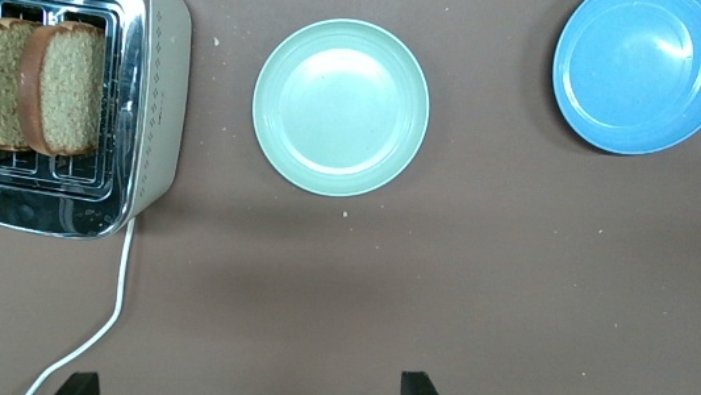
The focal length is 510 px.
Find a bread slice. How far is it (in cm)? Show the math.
Position in the image: (62, 65)
Endpoints: (57, 155), (64, 22)
Apparent size = sqrt((64 - 57)**2 + (155 - 22)**2) = 133 px
Actual size ~ 10.3 cm
Distance from the camera = focal length * actual size / apparent size = 510 * 10.3 / 133 = 39.5 cm
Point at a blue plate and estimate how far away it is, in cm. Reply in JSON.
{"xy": [626, 79], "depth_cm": 57.5}
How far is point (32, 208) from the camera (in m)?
0.446
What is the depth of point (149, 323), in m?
0.662
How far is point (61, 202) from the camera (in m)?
0.444
